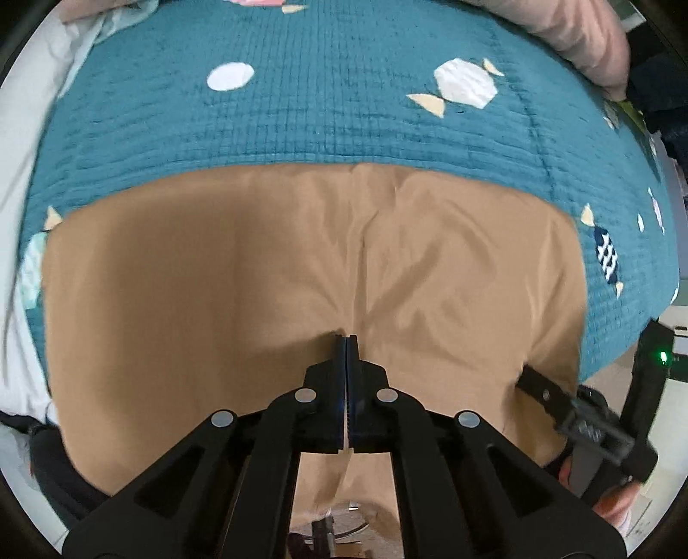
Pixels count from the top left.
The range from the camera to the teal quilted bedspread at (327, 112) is one hundred seventy-four millimetres.
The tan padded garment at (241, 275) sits one hundred twenty-eight millimetres from the camera.
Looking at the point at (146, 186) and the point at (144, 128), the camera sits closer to the point at (146, 186).
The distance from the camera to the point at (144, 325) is one hundred nineteen millimetres.
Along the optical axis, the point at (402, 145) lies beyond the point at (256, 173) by fifty-one millimetres.
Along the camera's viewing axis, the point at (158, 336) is one hundred twenty millimetres out.
